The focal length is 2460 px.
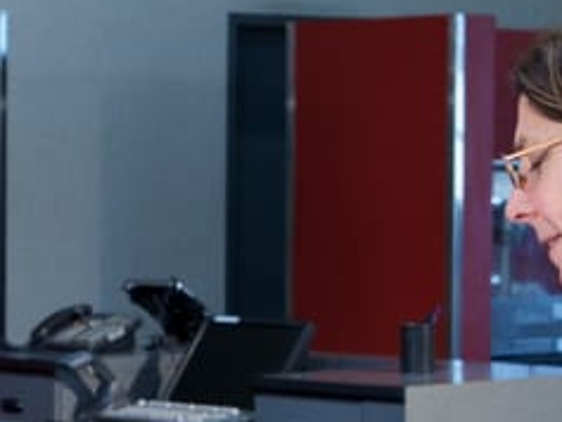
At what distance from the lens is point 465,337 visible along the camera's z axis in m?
9.22

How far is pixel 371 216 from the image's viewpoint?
9.35 metres

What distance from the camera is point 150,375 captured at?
668 cm

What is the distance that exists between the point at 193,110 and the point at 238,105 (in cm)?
26

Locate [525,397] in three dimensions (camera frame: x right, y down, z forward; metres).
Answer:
(0.53, 0.41, 5.55)

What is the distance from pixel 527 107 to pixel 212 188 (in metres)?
8.83

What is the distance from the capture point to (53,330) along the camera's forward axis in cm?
685

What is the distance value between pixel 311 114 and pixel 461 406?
4166 millimetres

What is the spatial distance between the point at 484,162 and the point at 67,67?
198cm

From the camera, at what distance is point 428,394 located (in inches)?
207

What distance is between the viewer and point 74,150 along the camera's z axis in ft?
33.7

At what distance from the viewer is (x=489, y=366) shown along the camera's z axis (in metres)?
5.83

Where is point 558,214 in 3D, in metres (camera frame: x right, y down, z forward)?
(0.22, 0.00, 2.00)

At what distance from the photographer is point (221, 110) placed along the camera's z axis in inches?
429

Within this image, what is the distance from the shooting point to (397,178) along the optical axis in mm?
9253

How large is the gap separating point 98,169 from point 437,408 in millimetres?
5248

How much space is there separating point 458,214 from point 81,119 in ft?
6.42

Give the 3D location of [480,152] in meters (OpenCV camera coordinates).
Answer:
(0.71, -0.21, 9.16)
